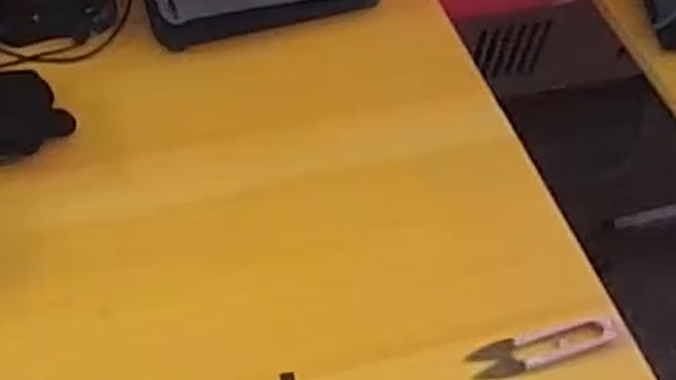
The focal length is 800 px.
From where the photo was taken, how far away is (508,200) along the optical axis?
0.66m

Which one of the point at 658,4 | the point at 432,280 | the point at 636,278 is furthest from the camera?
the point at 636,278

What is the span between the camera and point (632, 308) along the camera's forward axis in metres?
1.22

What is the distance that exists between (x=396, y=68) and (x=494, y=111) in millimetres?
91

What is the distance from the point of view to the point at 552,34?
1260mm

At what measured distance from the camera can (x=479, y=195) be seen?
0.67 meters

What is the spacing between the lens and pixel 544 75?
4.232 feet

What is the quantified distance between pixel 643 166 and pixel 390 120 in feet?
2.30

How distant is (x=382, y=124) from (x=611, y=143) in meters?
0.70

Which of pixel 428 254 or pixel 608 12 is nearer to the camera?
pixel 428 254

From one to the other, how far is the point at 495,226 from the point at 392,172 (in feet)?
0.31

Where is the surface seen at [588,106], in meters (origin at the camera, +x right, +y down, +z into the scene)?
(0.387, -0.131, 1.274)

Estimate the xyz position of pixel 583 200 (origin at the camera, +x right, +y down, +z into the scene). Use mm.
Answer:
(390, 16, 1316)

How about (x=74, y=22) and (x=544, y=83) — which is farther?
(x=544, y=83)

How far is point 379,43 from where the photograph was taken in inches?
27.67

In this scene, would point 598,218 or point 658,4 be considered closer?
point 658,4

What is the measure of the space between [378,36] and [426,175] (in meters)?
0.13

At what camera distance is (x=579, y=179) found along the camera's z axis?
1.31 meters

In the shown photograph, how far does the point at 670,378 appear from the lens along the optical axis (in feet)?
3.87

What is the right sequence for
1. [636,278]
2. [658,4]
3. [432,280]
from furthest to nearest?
[636,278] > [658,4] > [432,280]

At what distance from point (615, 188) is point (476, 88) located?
688mm

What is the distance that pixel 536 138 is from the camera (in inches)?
52.13

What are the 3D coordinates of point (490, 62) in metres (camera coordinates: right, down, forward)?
(0.241, -0.204, 1.292)
